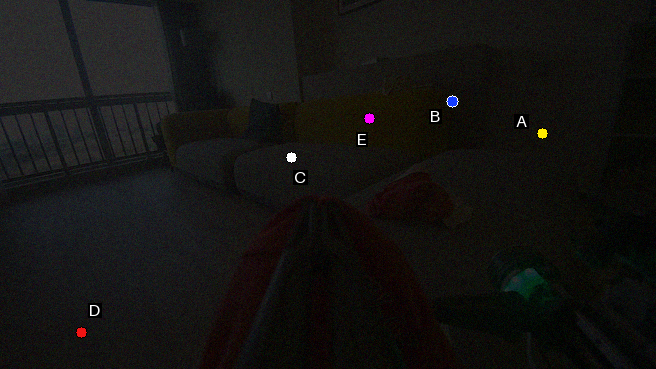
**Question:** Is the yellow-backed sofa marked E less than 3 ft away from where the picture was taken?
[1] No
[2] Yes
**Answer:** [1]

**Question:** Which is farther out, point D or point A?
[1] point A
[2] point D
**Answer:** [1]

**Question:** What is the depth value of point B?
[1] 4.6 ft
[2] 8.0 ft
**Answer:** [1]

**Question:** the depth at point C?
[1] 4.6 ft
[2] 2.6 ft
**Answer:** [1]

